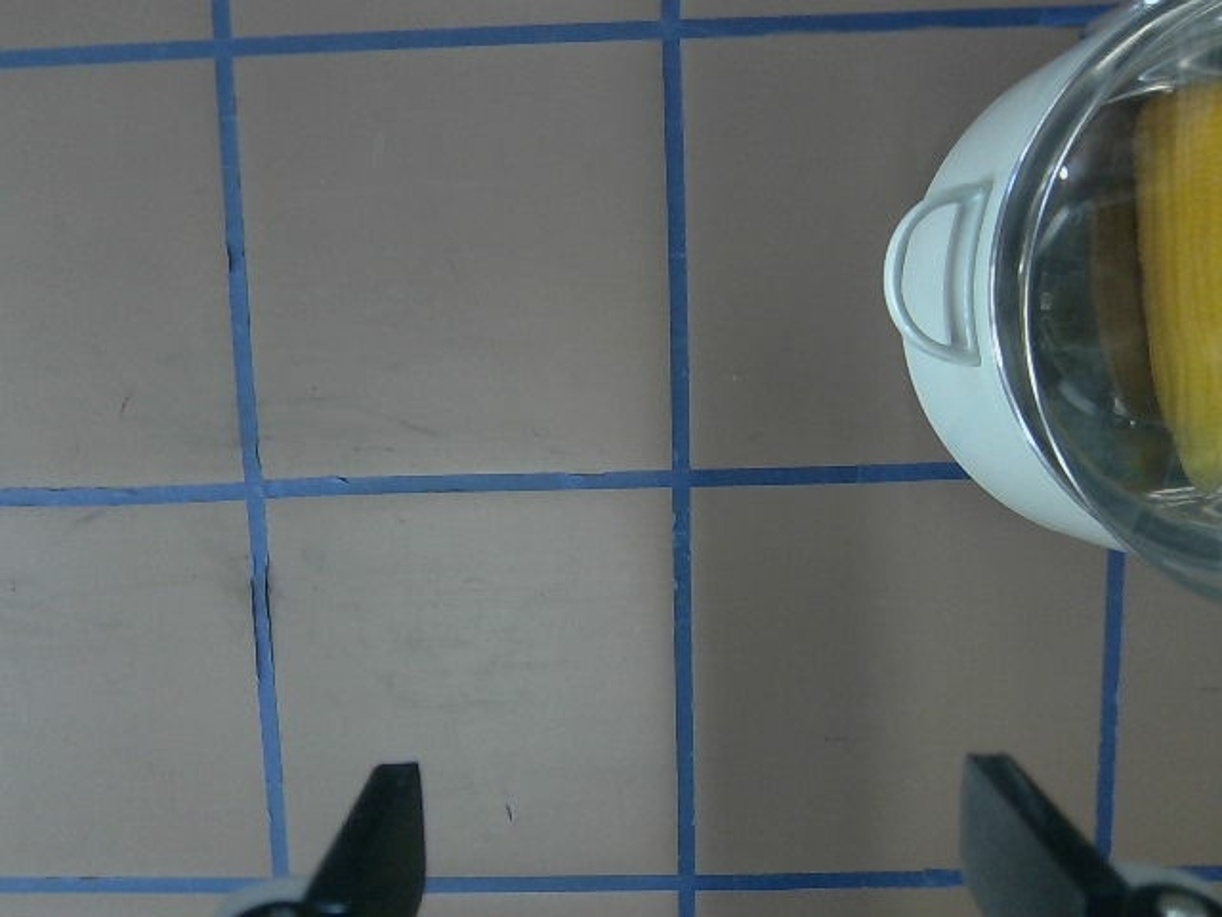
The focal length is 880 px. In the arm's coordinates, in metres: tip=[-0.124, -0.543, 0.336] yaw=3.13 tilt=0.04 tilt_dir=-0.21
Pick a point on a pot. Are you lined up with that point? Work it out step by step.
Pot: at (955, 419)
Spot straight below the gripper: (660, 505)
Error right in the image ≈ 0.140 m
Error up in the image ≈ 0.051 m
Image right, in the arm's axes = (cos(yaw), sin(yaw)) = (cos(3.13), sin(3.13)) = (-1.000, 0.012)
Image up, in the arm's axes = (-sin(yaw), cos(yaw)) = (-0.012, -1.000)
Move = error right × image right + error up × image up = 0.140 × (-1.000, 0.012) + 0.051 × (-0.012, -1.000) = (-0.141, -0.049) m
Target = tip + move = (-0.124, -0.543) + (-0.141, -0.049) = (-0.265, -0.592) m
Length of the move = √((-0.141)² + (-0.049)²) = 0.149 m
Lined up (within 0.02 m)? 0.149 ≥ 0.02, so no
